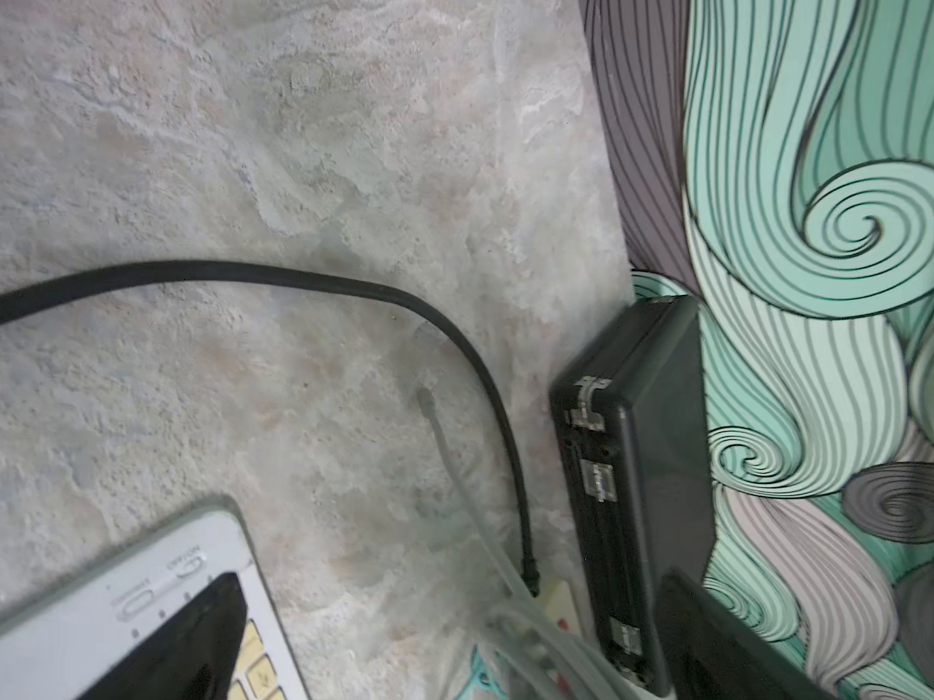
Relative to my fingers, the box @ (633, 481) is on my right.
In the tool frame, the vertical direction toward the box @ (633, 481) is down.
